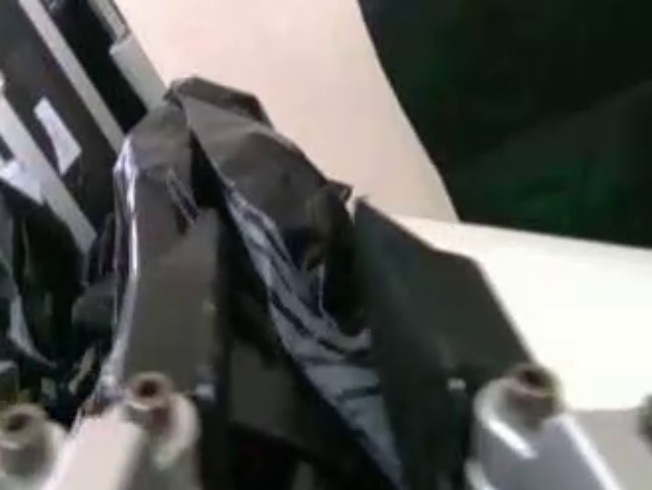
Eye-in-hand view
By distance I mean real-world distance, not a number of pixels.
Q1. What's the straight distance from point (x=442, y=26) over to point (x=326, y=92)? Round it.
A1. approx. 23 centimeters

Q2. How far apart are point (x=547, y=165) and point (x=256, y=72) in real space, point to point? Round it.
A2. approx. 35 centimeters

Q3. By how much does the camera's distance to point (x=326, y=92) exceed its distance to point (x=522, y=56)? Round it.
A3. approx. 22 centimeters

Q4. Guess how far point (x=547, y=165) is from the lens. Round it.
A4. approx. 48 centimeters

